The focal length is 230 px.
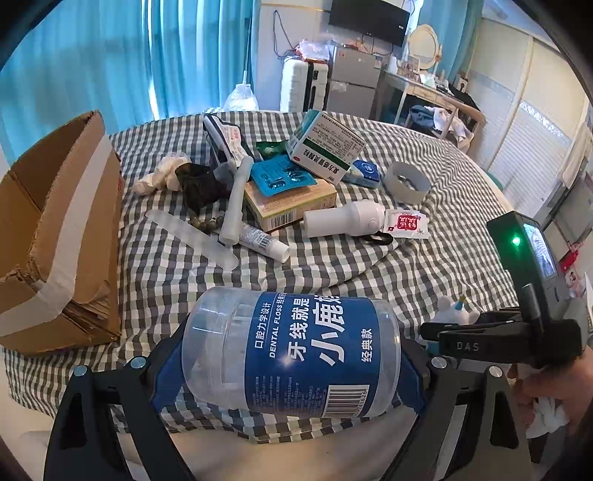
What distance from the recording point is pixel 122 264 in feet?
0.721

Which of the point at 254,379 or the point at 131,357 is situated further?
the point at 131,357

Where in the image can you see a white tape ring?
(406, 183)

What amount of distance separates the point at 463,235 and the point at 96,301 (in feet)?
1.640

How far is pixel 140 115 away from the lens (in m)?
1.285

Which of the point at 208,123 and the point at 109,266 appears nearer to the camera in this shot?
the point at 109,266

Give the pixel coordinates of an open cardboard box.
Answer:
[56, 241]

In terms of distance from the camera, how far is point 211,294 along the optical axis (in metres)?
0.101

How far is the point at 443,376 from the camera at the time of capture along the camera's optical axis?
0.060 meters

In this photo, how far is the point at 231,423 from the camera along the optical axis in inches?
5.82

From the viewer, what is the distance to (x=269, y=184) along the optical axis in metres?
0.261

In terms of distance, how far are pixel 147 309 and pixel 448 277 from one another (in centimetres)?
36.6

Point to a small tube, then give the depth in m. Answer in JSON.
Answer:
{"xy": [265, 244], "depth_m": 0.243}

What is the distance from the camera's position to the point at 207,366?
0.260 ft

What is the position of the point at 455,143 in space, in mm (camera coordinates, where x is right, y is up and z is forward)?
(1248, 819, 1208)

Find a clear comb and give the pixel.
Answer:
(193, 237)

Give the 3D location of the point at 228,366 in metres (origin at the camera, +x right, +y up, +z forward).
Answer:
(-0.023, -0.044, 0.079)

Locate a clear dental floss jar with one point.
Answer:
[293, 352]

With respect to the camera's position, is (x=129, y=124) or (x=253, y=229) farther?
(x=129, y=124)

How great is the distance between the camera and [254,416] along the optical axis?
15.3 centimetres

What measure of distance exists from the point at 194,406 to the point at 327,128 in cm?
32.8

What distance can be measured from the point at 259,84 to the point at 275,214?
6.227 ft
